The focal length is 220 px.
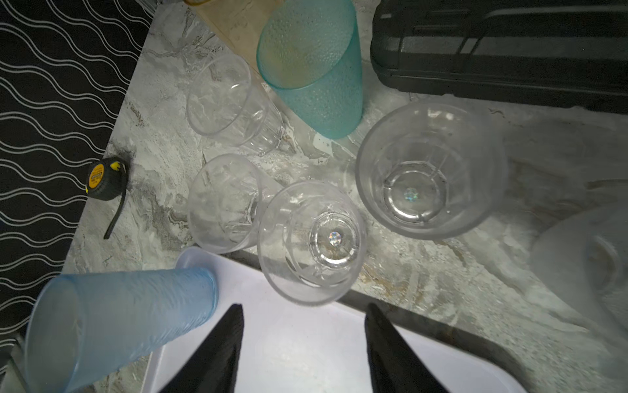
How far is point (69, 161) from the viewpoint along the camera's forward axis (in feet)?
1.51

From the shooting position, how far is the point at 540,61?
154mm

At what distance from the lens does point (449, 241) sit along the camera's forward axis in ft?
0.66

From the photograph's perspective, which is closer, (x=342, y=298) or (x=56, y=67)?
(x=342, y=298)

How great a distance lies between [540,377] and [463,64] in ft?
0.75

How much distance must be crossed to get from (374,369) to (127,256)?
0.42m

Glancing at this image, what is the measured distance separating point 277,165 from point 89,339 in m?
0.22

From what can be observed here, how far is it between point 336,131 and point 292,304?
0.18 meters

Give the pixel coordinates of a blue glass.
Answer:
(119, 323)

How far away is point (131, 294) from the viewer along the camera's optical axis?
0.19 m

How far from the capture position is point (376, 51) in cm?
20.8

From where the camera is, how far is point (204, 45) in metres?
0.38

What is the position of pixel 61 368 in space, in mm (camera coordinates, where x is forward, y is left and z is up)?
(157, 173, -117)

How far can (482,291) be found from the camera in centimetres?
18.4

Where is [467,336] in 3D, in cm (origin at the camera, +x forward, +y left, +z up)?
(18.2, -13.6, -11.1)

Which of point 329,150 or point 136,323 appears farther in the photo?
point 329,150

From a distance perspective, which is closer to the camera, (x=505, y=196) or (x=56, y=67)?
(x=505, y=196)

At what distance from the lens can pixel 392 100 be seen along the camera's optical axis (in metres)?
0.24
